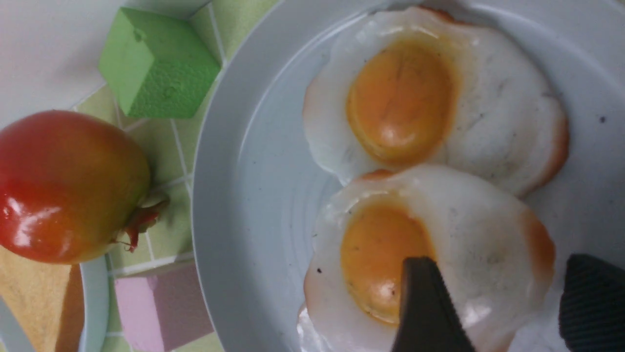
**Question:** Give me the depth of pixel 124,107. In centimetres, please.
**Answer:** 20.0 cm

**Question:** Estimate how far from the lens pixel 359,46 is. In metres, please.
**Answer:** 0.156 m

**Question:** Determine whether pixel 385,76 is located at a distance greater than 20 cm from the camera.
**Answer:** no

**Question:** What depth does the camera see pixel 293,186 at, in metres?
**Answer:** 0.188 m

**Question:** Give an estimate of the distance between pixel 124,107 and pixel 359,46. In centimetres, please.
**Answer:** 11.2 cm

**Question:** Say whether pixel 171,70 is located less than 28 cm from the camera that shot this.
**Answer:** yes

